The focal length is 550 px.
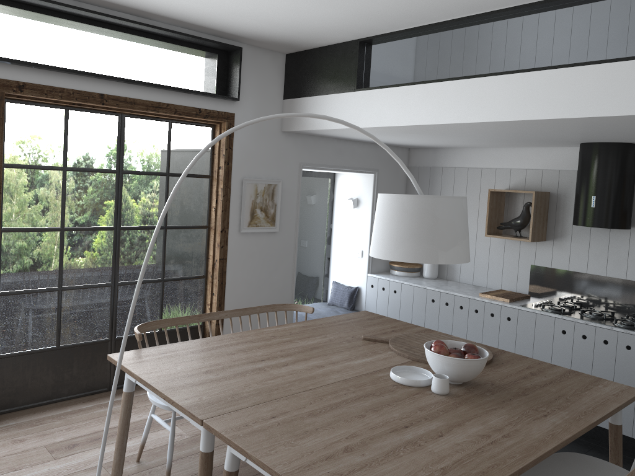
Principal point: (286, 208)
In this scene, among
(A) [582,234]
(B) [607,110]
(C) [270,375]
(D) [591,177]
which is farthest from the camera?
(A) [582,234]

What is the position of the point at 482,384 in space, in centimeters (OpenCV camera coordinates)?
(99, 88, 274)

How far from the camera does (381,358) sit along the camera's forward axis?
3058 mm

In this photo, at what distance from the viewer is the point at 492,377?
2.85 meters

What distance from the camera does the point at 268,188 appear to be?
491 cm

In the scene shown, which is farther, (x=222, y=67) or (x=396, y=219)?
(x=222, y=67)

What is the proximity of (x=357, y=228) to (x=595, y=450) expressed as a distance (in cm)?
296

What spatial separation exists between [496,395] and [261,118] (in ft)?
5.63

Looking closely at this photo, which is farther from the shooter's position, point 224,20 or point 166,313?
point 166,313

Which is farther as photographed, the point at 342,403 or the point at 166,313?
the point at 166,313

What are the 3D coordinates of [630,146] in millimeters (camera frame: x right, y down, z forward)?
(2683, -484, 4270)

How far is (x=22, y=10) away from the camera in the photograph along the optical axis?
362 cm

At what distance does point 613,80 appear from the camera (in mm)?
2911

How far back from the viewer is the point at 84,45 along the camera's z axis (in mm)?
3899

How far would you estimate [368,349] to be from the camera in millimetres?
3217

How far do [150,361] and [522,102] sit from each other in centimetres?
258

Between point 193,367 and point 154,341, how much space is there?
6.09 ft

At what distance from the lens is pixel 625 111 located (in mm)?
2867

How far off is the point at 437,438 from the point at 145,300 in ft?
9.35

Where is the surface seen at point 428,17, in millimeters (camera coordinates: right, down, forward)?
(948, -1273, 3649)

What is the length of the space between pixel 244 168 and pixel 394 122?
1.40 metres

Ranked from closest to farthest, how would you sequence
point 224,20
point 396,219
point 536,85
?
point 396,219
point 536,85
point 224,20

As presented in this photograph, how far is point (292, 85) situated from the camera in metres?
4.87
